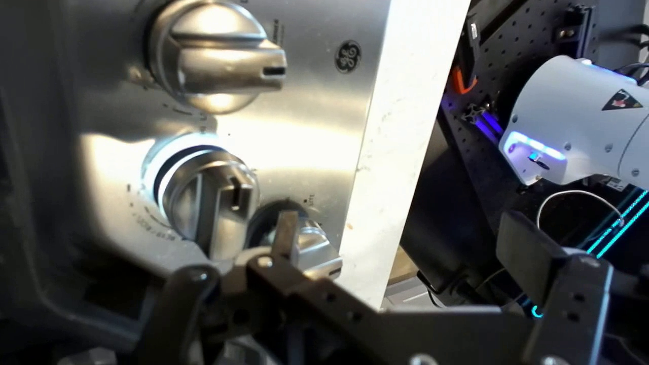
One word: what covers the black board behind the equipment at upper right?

Holes

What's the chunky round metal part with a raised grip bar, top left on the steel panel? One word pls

Knob

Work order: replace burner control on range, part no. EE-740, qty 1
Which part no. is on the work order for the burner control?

EE-740

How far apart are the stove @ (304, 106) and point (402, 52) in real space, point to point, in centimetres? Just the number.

7.5

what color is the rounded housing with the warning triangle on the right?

White

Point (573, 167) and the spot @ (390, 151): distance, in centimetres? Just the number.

35.6

